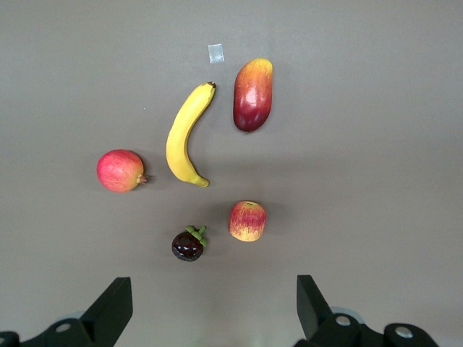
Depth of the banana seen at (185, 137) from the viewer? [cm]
Depth: 49.2 cm.
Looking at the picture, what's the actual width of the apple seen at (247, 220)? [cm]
Close to 6.6 cm.
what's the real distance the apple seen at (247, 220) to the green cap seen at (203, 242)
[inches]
~4.4 in
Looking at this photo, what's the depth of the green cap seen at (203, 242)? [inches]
I'd estimate 21.6 in.
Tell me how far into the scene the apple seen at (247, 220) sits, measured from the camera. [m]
Maybe 0.497 m.
